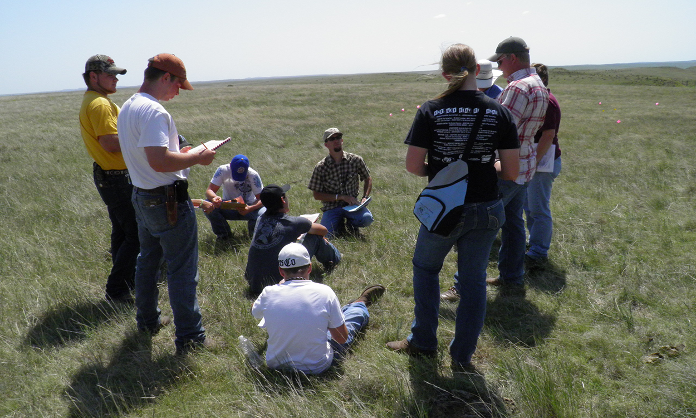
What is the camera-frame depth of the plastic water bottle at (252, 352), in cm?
314.6
